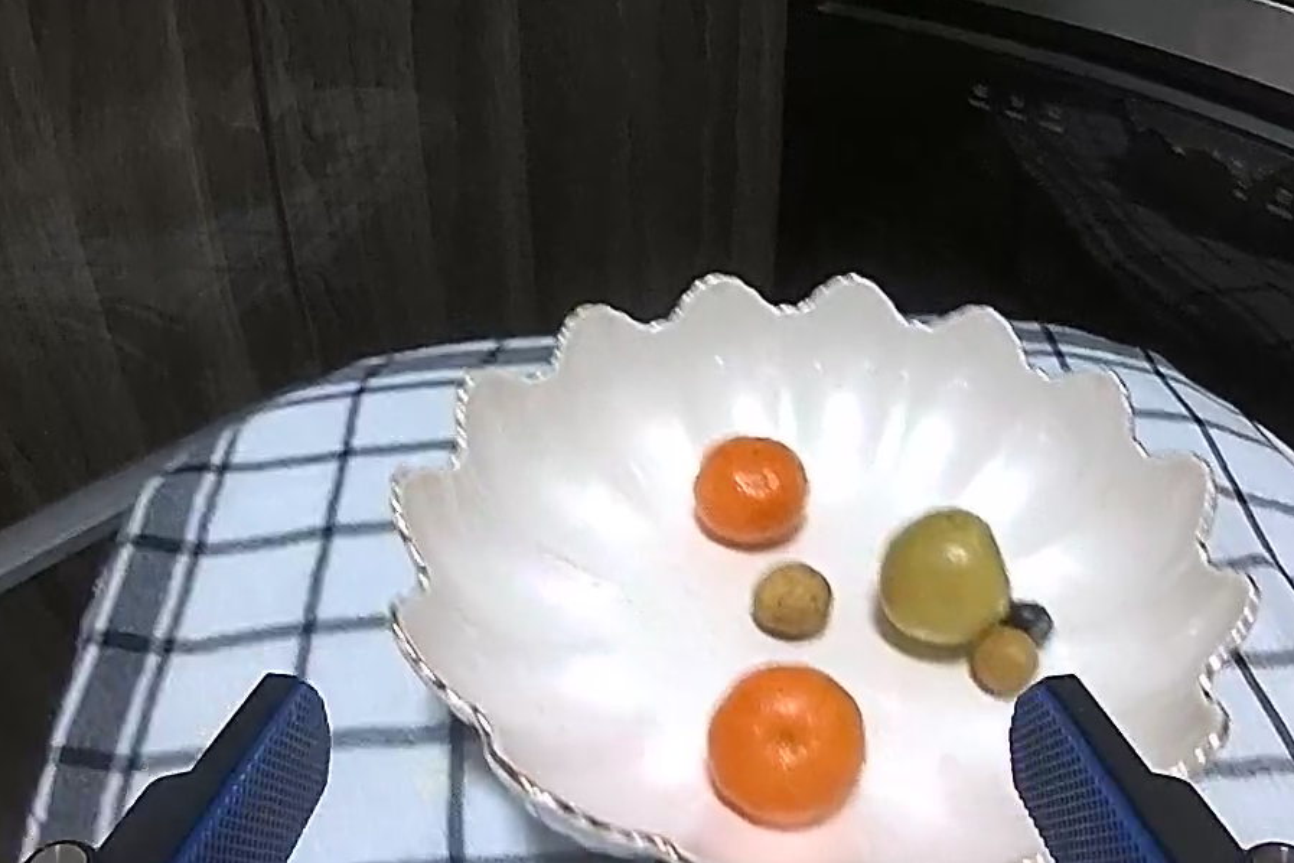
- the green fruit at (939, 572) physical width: 1.8 inches
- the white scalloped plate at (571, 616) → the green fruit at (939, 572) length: 5.1 inches
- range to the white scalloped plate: 12.4 inches
